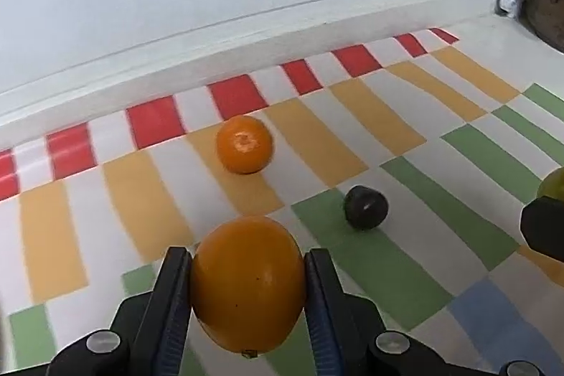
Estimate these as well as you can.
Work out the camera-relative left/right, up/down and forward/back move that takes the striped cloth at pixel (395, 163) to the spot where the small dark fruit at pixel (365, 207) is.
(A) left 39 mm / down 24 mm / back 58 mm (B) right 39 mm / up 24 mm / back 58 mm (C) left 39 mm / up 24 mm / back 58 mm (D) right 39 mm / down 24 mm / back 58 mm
A
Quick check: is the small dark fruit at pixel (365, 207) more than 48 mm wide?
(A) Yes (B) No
B
